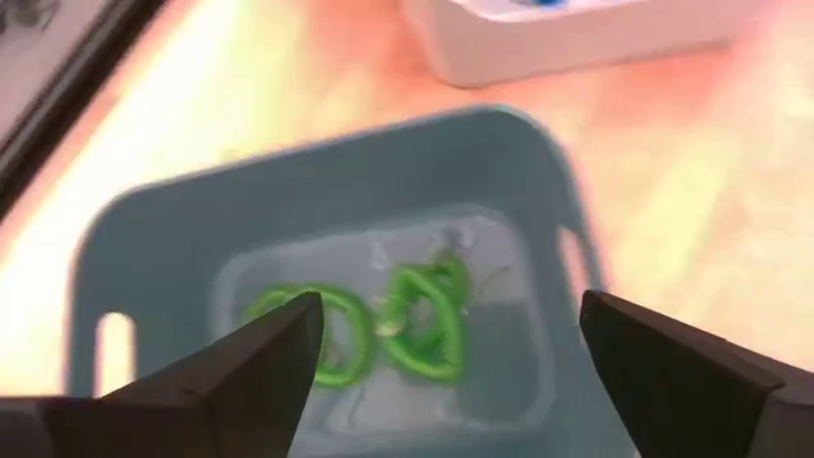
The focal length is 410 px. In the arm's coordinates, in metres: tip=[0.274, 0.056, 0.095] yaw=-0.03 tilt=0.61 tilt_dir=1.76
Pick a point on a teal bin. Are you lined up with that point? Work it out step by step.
Teal bin: at (151, 242)
Spot straight below the gripper: (461, 319)
Gap right in the image ≈ -0.145 m
Gap up in the image ≈ 0.036 m
Image right, in the arm's axes = (cos(yaw), sin(yaw)) = (cos(-0.03), sin(-0.03)) = (1.000, -0.030)
Image up, in the arm's axes = (-sin(yaw), cos(yaw)) = (0.030, 1.000)
Move = gap right * image right + gap up * image up = -0.145 * (1.000, -0.030) + 0.036 * (0.030, 1.000) = (-0.144, 0.040) m
Goal = tip + move = (0.274, 0.056) + (-0.144, 0.040) = (0.130, 0.096) m
Length of the move = sqrt((-0.144)^2 + 0.040^2) = 0.149 m
Lined up (within 0.02 m)? 0.149 >= 0.02, so no
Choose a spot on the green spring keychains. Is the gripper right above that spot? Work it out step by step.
Green spring keychains: at (426, 327)
Spot straight below the gripper: (461, 319)
Gap right in the image ≈ -0.018 m
Gap up in the image ≈ -0.004 m
Image right, in the arm's axes = (cos(yaw), sin(yaw)) = (cos(-0.03), sin(-0.03)) = (1.000, -0.030)
Image up, in the arm's axes = (-sin(yaw), cos(yaw)) = (0.030, 1.000)
Move = gap right * image right + gap up * image up = -0.018 * (1.000, -0.030) + (-0.004) * (0.030, 1.000) = (-0.018, -0.003) m
Goal = tip + move = (0.274, 0.056) + (-0.018, -0.003) = (0.256, 0.053) m
Length of the move = sqrt((-0.018)^2 + (-0.003)^2) = 0.018 m
Lined up (within 0.02 m)? 0.018 < 0.02, so yes
